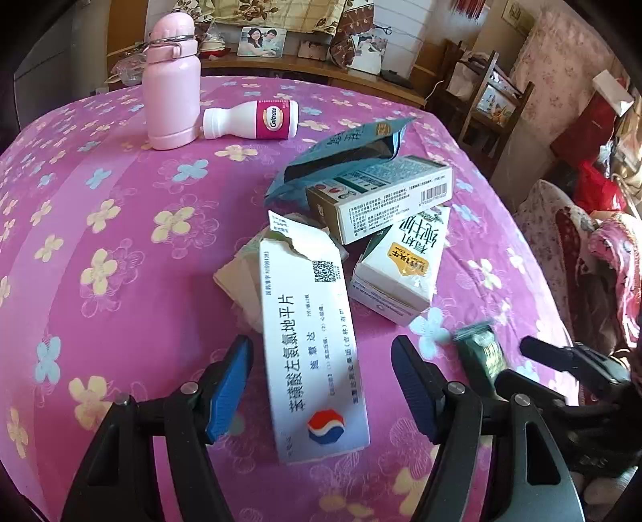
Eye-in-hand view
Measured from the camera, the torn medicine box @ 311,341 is 11.1 centimetres away.
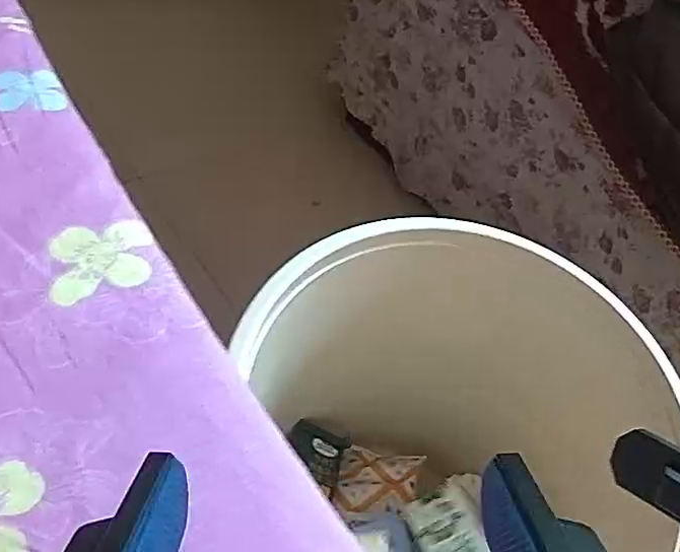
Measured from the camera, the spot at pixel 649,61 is 46.5 centimetres away.
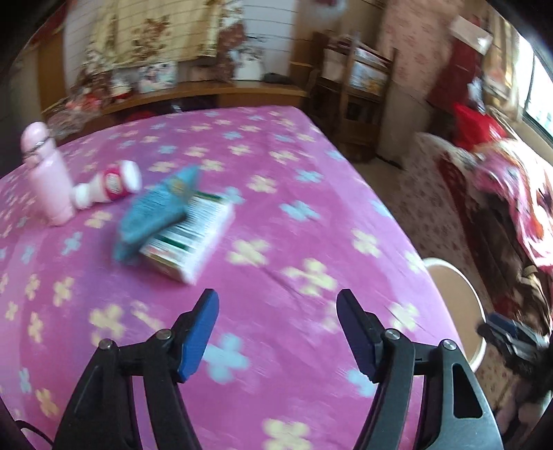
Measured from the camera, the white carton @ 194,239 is 19.1 centimetres away.
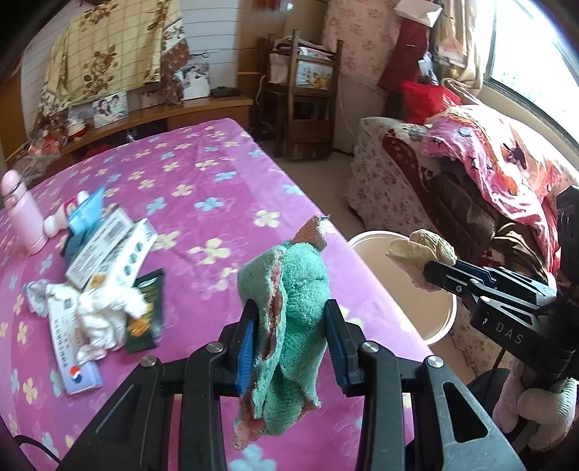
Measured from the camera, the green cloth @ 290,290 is 11.0 centimetres away.
